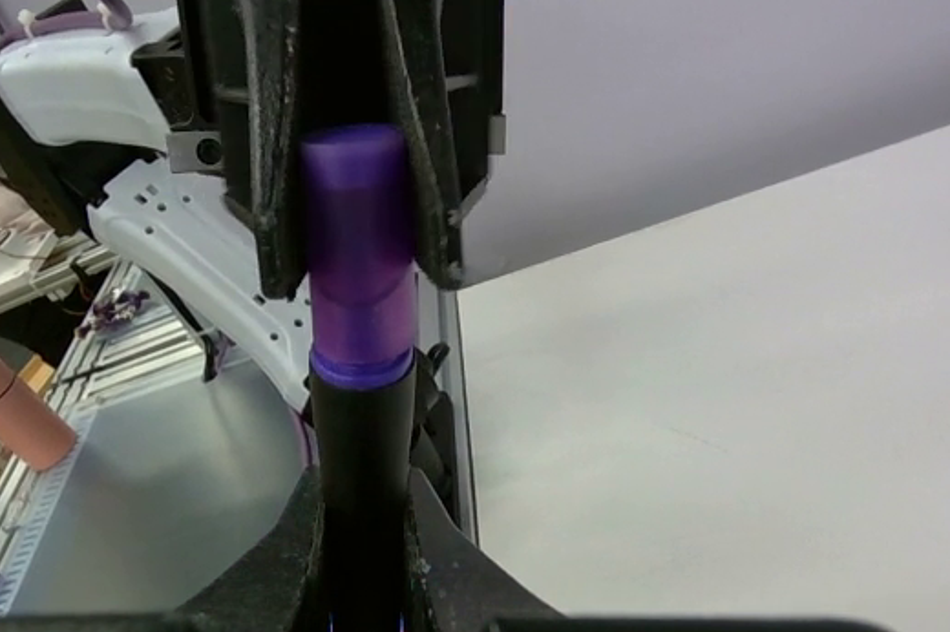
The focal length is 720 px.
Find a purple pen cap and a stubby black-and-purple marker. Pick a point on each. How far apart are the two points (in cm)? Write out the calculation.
Purple pen cap: at (355, 167), depth ≈ 8.5 cm
Stubby black-and-purple marker: at (364, 289), depth ≈ 9.5 cm
Offset in the image plane ≈ 1.3 cm
Depth offset = 9.5 − 8.5 = 1.0 cm
Total distance = √(offset in the image plane² + depth offset²) = √(1.3² + 1.0²) = 1.6 cm
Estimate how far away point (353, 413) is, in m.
0.106
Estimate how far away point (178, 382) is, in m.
0.855
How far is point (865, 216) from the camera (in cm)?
57.7
